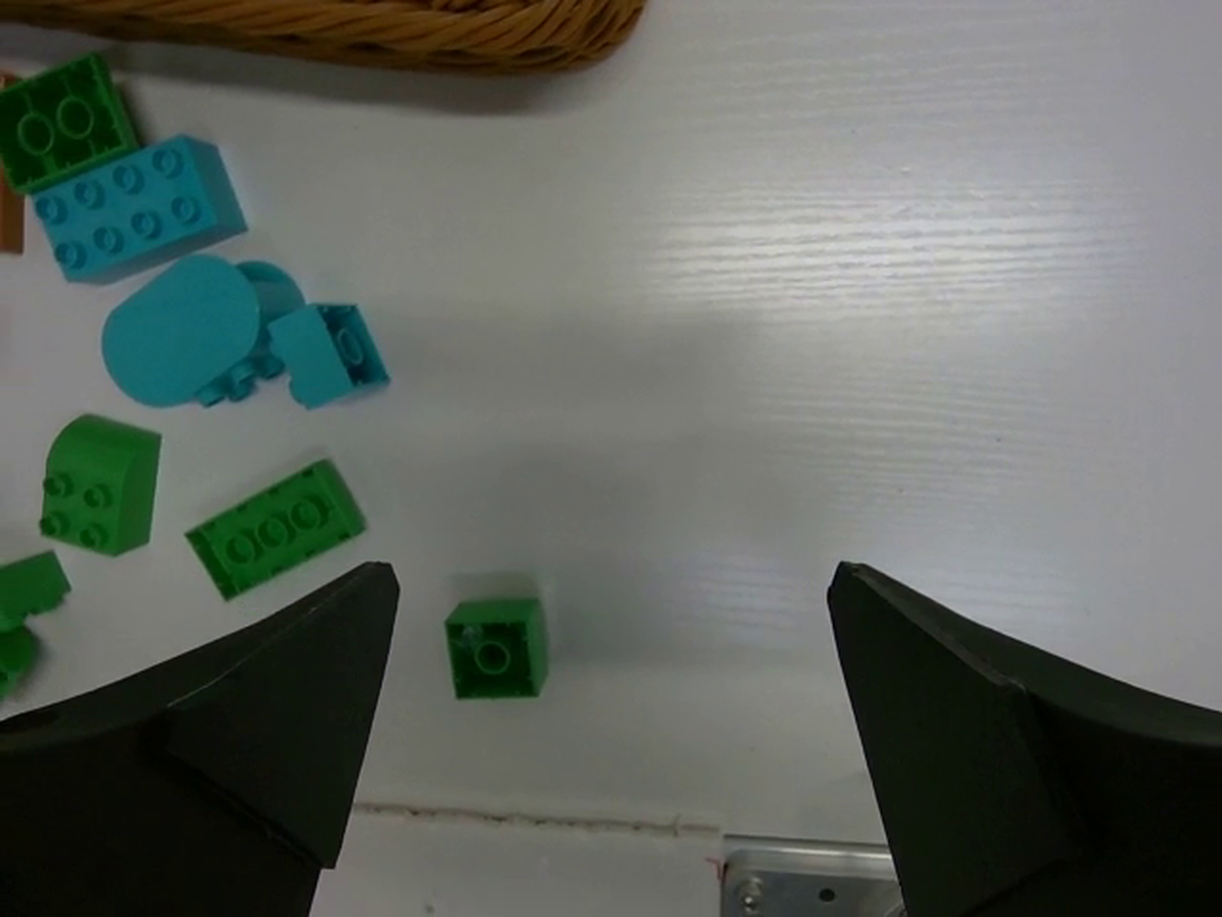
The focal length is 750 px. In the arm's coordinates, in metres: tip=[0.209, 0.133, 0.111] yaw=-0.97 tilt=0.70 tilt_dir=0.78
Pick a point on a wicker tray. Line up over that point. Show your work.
Wicker tray: at (482, 37)
Going straight down, the gripper lands at: (665, 469)
Error right in the picture ~ -0.043 m
Error up in the picture ~ 0.124 m
Picture right, in the arm's axes = (cos(yaw), sin(yaw)) = (cos(-0.97), sin(-0.97)) = (0.565, -0.825)
Picture up, in the arm's axes = (-sin(yaw), cos(yaw)) = (0.825, 0.565)
Move = error right * picture right + error up * picture up = -0.043 * (0.565, -0.825) + 0.124 * (0.825, 0.565) = (0.078, 0.106) m
New position = tip + move = (0.209, 0.133) + (0.078, 0.106) = (0.287, 0.239) m
Distance to move = sqrt(0.078**2 + 0.106**2) = 0.132 m
Already lined up (within 0.02 m)? 0.132 >= 0.02, so no
